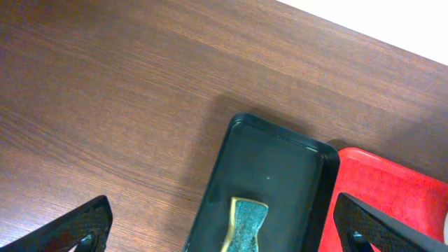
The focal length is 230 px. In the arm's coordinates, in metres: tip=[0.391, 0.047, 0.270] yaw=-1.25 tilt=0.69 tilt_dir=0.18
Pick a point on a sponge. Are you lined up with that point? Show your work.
Sponge: pixel (248, 209)
Spot straight below the gripper: (203, 185)
Error right in the image ≈ 0.067 m
Error up in the image ≈ -0.034 m
Image right, in the arm's axes = (cos(yaw), sin(yaw)) = (cos(-1.25), sin(-1.25)) = (0.315, -0.949)
Image up, in the arm's axes = (-sin(yaw), cos(yaw)) = (0.949, 0.315)
Move = error right · image right + error up · image up = 0.067 · (0.315, -0.949) + (-0.034) · (0.949, 0.315) = (-0.011, -0.074) m
New position = tip + move = (0.391, 0.047) + (-0.011, -0.074) = (0.380, -0.027) m
Distance to move = √((-0.011)² + (-0.074)²) = 0.075 m
Lined up (within 0.02 m)? 0.075 ≥ 0.02, so no
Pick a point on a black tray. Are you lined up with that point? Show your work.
Black tray: pixel (276, 168)
Spot straight below the gripper: (203, 185)
Error right in the image ≈ 0.121 m
Error up in the image ≈ 0.029 m
Image right, in the arm's axes = (cos(yaw), sin(yaw)) = (cos(-1.25), sin(-1.25)) = (0.315, -0.949)
Image up, in the arm's axes = (-sin(yaw), cos(yaw)) = (0.949, 0.315)
Move = error right · image right + error up · image up = 0.121 · (0.315, -0.949) + 0.029 · (0.949, 0.315) = (0.066, -0.106) m
New position = tip + move = (0.391, 0.047) + (0.066, -0.106) = (0.457, -0.059) m
Distance to move = √(0.066² + (-0.106)²) = 0.125 m
Lined up (within 0.02 m)? 0.125 ≥ 0.02, so no
